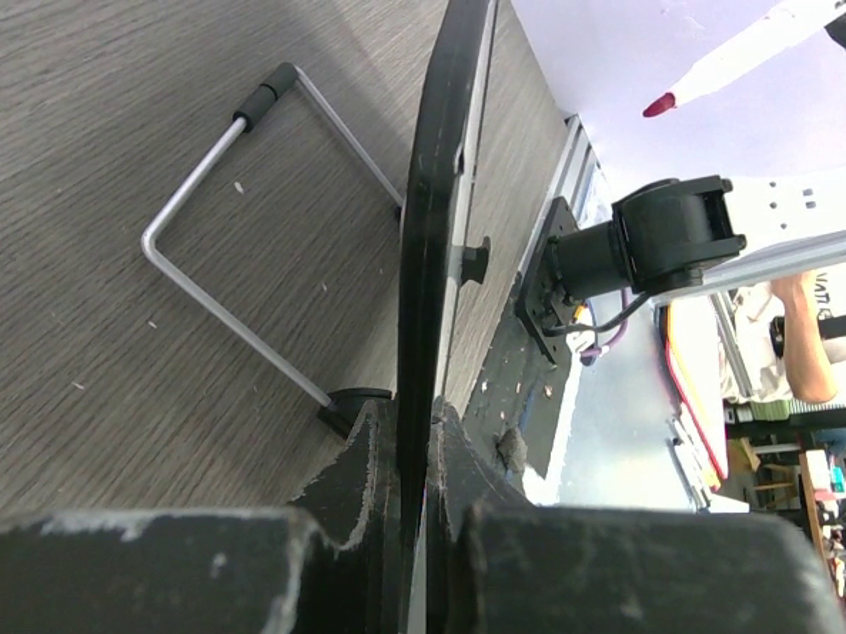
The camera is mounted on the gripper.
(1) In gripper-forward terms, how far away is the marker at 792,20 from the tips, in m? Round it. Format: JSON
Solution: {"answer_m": 0.05}
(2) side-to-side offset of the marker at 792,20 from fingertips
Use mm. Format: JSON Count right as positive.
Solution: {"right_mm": 87}
